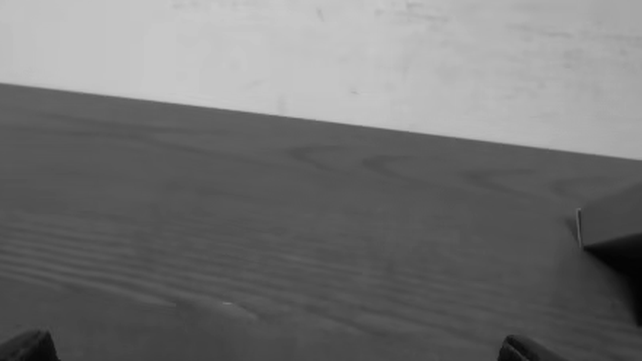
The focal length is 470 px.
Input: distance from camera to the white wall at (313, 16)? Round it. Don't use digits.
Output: Fifty-seven centimetres
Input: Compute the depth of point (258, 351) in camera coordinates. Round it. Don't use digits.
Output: Thirty centimetres
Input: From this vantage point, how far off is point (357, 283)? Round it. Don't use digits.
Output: Thirty-seven centimetres
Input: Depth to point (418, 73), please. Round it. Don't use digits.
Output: Fifty-nine centimetres
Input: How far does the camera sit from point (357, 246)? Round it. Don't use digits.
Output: Forty-one centimetres
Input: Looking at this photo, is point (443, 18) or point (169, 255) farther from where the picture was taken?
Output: Point (443, 18)
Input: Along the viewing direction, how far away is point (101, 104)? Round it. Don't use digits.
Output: Sixty centimetres
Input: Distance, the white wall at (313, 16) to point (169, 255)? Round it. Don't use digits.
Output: Thirty-four centimetres
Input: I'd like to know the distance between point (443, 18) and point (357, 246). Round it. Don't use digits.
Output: Thirty-one centimetres
